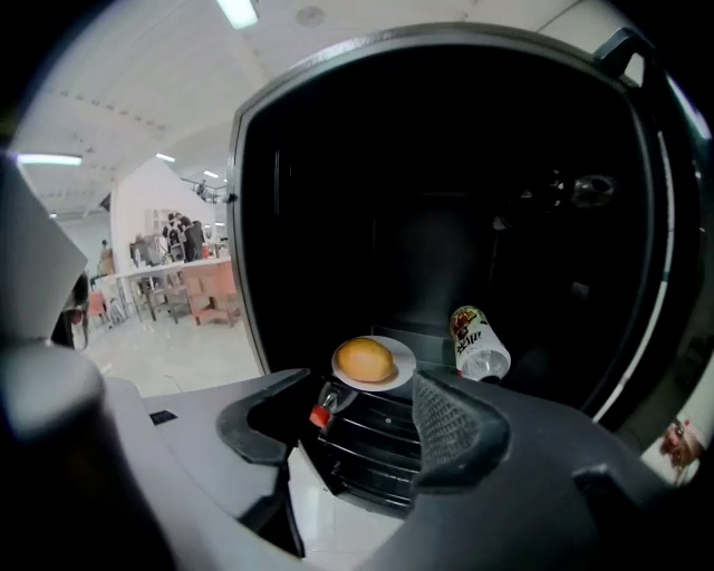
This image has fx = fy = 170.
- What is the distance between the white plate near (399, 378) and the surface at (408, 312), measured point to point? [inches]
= 8.6
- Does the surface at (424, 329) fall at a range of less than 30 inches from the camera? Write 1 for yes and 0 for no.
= 1
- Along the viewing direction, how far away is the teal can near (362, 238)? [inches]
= teal can not visible
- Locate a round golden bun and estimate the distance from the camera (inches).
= (366, 359), 10.0 inches
